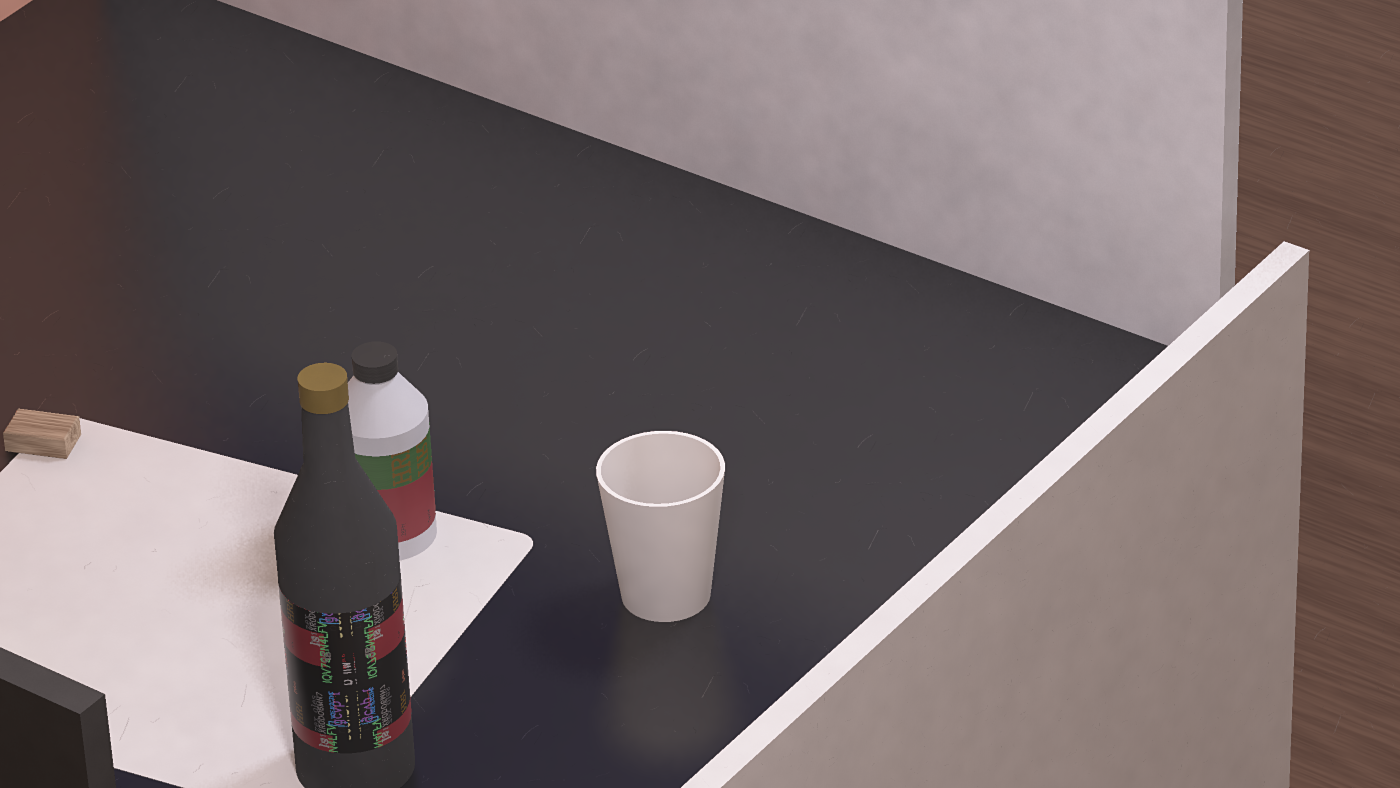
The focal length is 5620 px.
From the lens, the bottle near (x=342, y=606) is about 3.45 meters away.
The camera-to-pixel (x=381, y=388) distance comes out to 3.69 meters.
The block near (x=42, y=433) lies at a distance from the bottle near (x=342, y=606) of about 0.47 meters.
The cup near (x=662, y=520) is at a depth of 3.62 meters.
